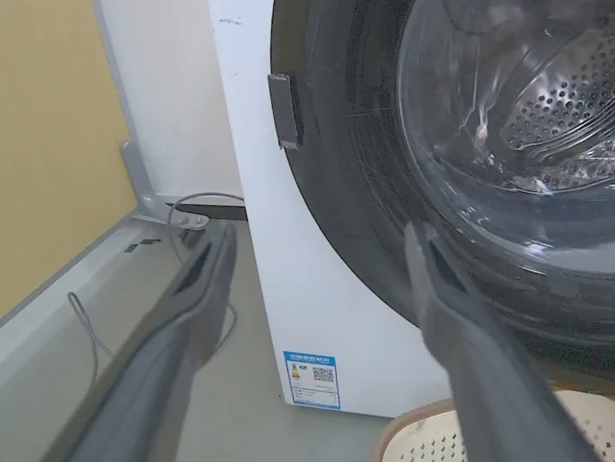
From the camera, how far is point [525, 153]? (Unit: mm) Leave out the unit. 380
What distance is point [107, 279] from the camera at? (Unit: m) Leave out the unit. 1.003
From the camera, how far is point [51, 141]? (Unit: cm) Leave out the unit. 84.1
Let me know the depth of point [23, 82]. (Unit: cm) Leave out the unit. 76.6
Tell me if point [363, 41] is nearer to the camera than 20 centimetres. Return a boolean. false
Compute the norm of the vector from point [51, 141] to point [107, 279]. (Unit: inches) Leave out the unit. 13.0
